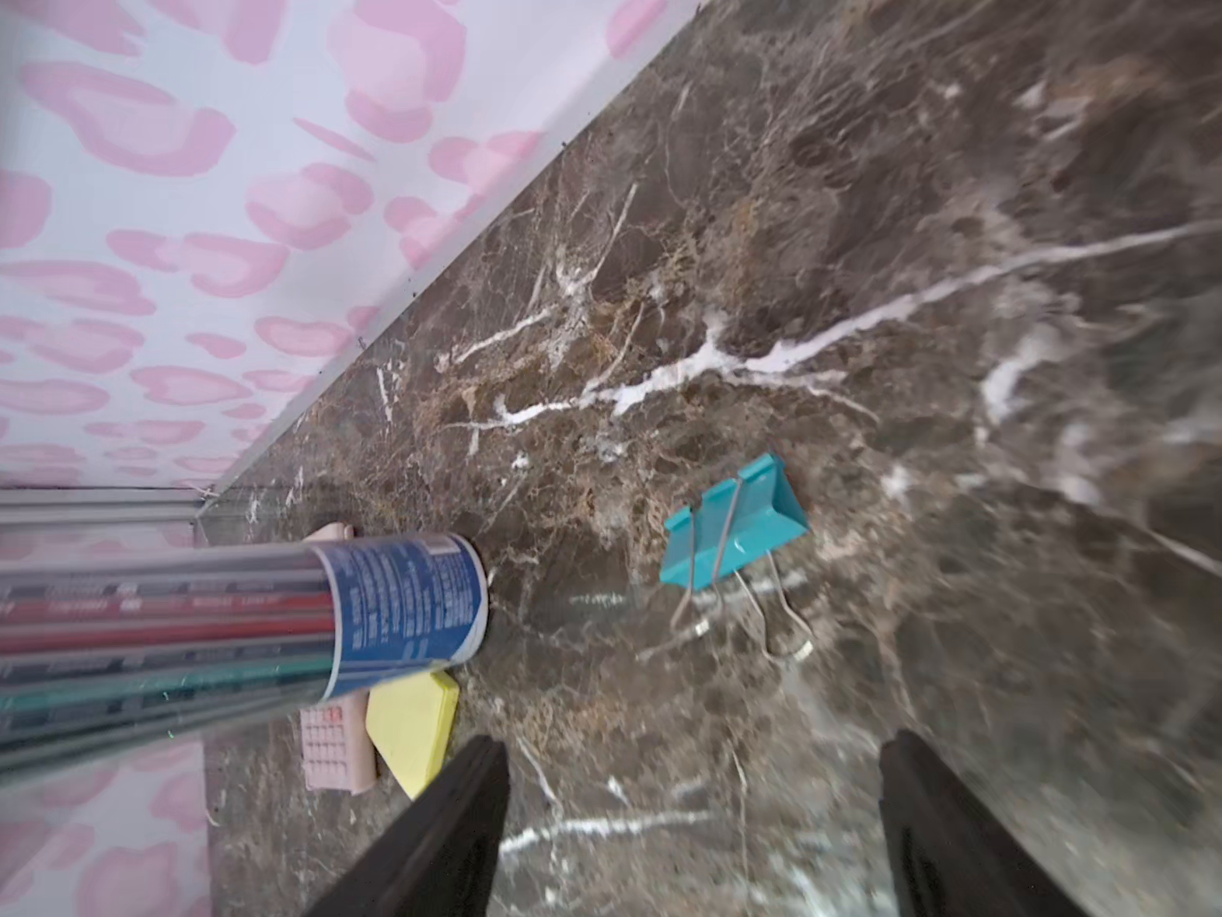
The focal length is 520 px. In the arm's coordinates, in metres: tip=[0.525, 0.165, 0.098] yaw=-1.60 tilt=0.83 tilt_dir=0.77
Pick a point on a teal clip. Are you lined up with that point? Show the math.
Teal clip: pixel (761, 500)
Spot straight below the gripper: (857, 663)
Error right in the picture ≈ -0.021 m
Error up in the picture ≈ 0.046 m
Picture right, in the arm's axes = (cos(yaw), sin(yaw)) = (cos(-1.60), sin(-1.60)) = (-0.029, -1.000)
Picture up, in the arm's axes = (-sin(yaw), cos(yaw)) = (1.000, -0.029)
Move = error right × picture right + error up × picture up = -0.021 × (-0.029, -1.000) + 0.046 × (1.000, -0.029) = (0.047, 0.020) m
Target = tip + move = (0.525, 0.165) + (0.047, 0.020) = (0.572, 0.185) m
Distance to move = √(0.047² + 0.020²) = 0.051 m
Lined up (within 0.02 m)? 0.051 ≥ 0.02, so no
